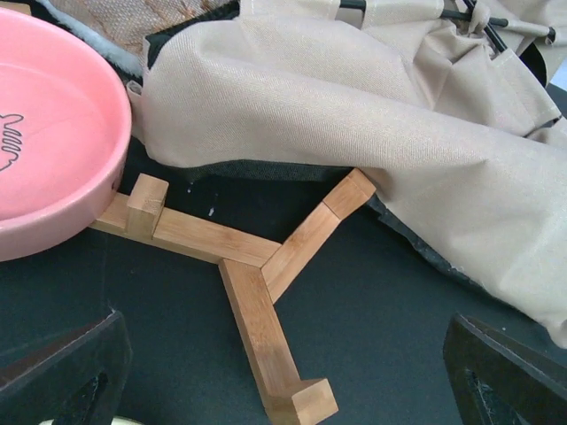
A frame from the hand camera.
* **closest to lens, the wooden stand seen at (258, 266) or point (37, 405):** point (37, 405)
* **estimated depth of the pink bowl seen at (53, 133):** 18.6 cm
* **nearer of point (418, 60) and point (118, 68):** point (118, 68)
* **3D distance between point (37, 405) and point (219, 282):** 14.9 cm
